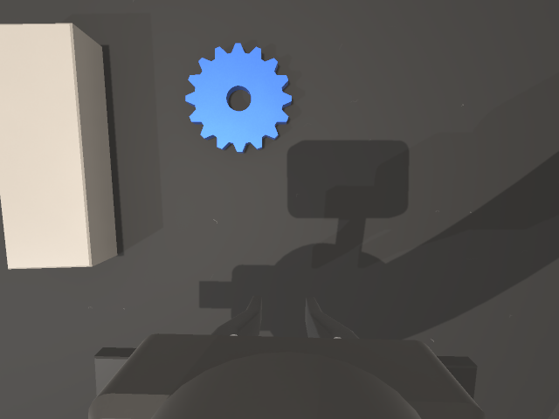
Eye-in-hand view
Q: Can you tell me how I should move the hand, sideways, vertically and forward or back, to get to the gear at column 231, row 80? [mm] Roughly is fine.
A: 29 left, 121 up and 26 forward
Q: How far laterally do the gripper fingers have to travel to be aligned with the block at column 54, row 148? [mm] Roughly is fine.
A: 114 left
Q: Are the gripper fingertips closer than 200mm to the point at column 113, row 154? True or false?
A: true
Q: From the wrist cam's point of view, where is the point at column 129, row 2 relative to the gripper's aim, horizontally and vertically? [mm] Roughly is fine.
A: 87 left and 166 up
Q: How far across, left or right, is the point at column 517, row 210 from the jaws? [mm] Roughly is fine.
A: 145 right
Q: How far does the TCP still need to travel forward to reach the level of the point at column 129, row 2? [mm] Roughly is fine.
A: 34
